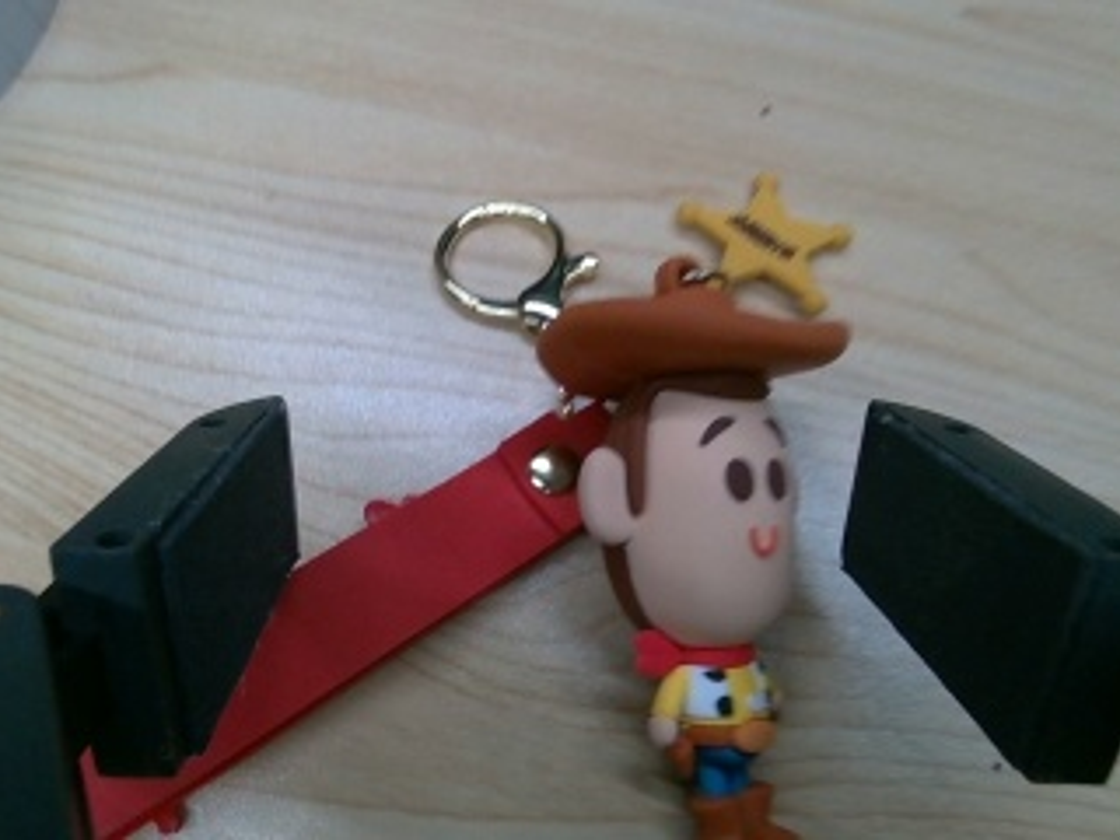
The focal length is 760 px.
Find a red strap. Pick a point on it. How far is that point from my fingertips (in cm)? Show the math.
Where the fingertips would meet: at (569, 463), depth: about 11.2 cm
Red strap: at (411, 568), depth: about 10.4 cm
Forward = object depth - fingertip depth = 10.4 - 11.2 = -0.8 cm
Right of the fingertips: about -2.2 cm
Down from the fingertips: about 1.4 cm
Distance = sqrt(forward^2 + right^2 + down^2) = sqrt((-0.8)^2 + (-2.2)^2 + 1.4^2) = 2.7 cm
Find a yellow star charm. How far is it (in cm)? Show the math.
Position in the image: (771, 243)
Edges: (680, 203), (814, 254)
Apparent span = sqrt((814 - 680)^2 + (254 - 203)^2) = 143 px
True span: about 2.5 cm
Depth = focal length * true span / apparent span = 760 * 2.5 / 143 = 13.3 cm
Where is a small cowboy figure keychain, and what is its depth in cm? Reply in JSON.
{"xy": [677, 355], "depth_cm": 9.1}
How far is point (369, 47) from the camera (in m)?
0.156
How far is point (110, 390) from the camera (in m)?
0.126
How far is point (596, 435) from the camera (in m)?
0.112
